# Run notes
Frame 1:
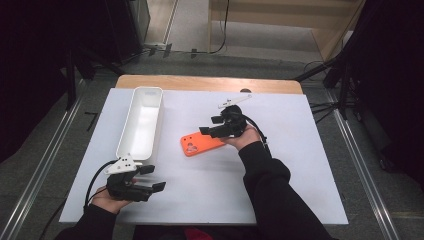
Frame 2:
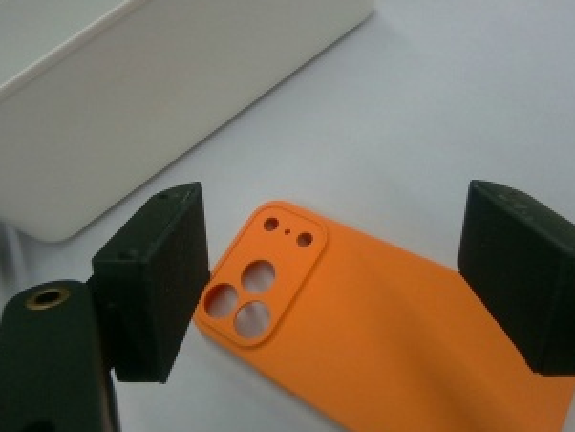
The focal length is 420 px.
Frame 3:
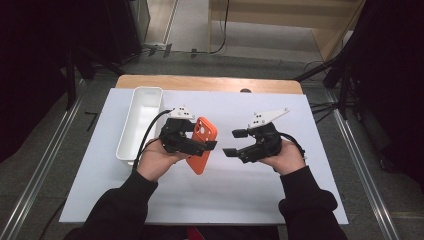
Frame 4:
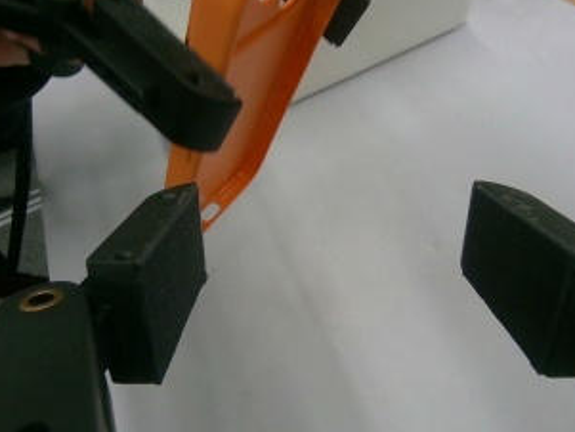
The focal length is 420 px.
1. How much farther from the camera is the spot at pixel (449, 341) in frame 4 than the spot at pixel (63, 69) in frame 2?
3.8 cm
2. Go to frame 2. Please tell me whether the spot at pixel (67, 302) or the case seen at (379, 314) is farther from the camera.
the case seen at (379, 314)
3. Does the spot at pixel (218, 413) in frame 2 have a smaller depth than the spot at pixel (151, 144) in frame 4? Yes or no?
yes
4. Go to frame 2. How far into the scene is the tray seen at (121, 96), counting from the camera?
21.2 cm
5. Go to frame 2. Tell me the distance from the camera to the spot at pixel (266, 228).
20.8 cm
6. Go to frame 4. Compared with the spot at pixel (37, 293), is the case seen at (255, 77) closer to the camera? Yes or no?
no
